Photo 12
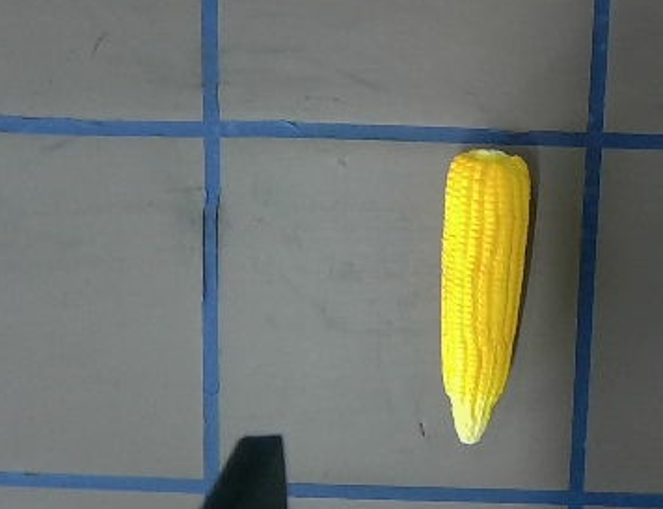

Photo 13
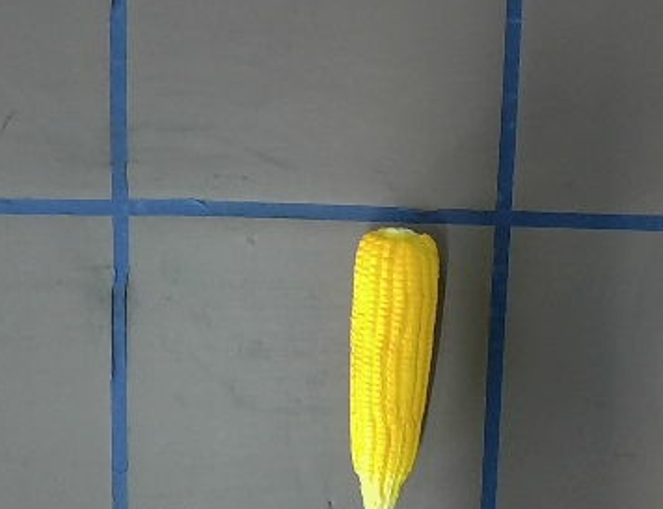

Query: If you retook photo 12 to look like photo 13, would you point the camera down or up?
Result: Up.
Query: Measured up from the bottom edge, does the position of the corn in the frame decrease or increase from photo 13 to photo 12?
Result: Increase.
